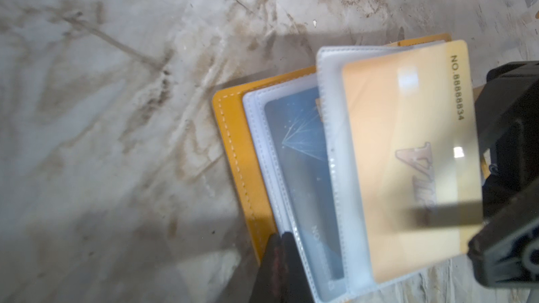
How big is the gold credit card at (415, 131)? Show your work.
True span ≈ 7.8 cm
Edge pixels: (403, 52), (435, 263)
Span in the image = √((435 − 403)² + (263 − 52)²) = 213 px
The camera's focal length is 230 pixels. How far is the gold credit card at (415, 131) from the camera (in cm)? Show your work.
Distance = focal length × true span / span in the image = 230 × 7.8 / 213 = 8.4 cm
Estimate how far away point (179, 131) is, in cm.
9.0
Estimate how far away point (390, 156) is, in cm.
8.6
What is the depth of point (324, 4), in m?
0.15
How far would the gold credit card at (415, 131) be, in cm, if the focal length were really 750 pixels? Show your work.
Distance = focal length × true span / span in the image = 750 × 7.8 / 213 = 27.5 cm
